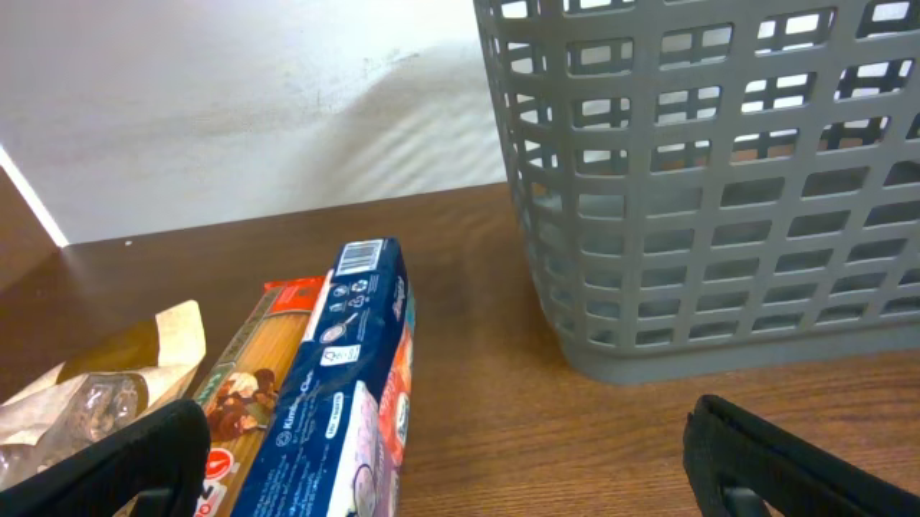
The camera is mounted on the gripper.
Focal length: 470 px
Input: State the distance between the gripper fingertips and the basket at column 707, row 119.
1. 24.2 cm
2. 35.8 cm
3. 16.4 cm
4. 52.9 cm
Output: 3. 16.4 cm
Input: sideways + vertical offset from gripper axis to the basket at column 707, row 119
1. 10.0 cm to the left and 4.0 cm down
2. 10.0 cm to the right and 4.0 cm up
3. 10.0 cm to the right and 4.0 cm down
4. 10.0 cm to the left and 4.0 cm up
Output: 2. 10.0 cm to the right and 4.0 cm up
